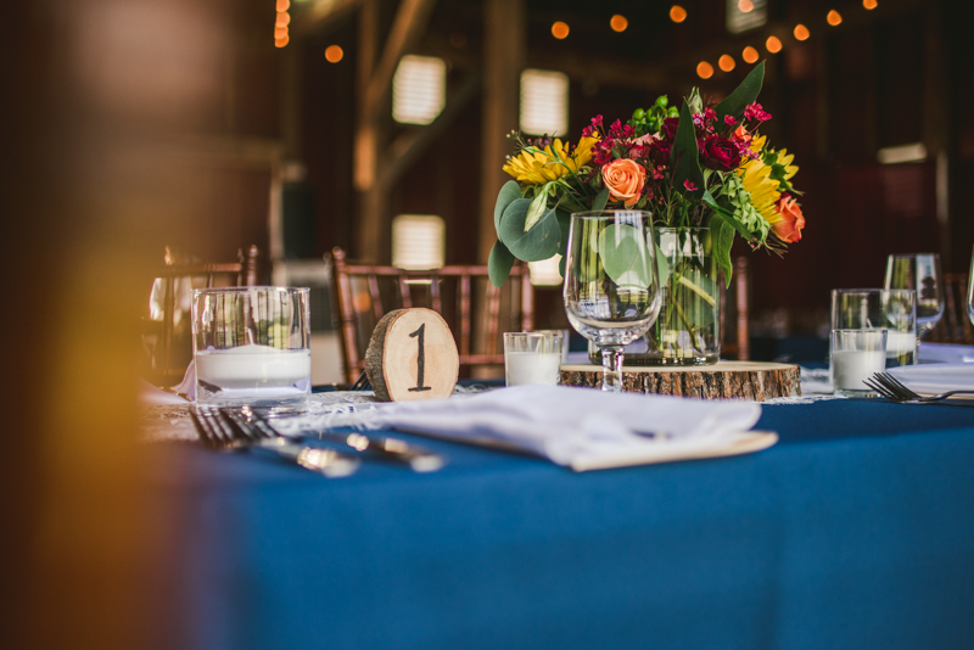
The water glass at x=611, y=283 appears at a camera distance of 0.972 m.
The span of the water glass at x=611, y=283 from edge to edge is 0.076 m.
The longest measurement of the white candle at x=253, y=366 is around 0.088 m.
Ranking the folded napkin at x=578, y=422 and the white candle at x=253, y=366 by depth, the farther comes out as the white candle.
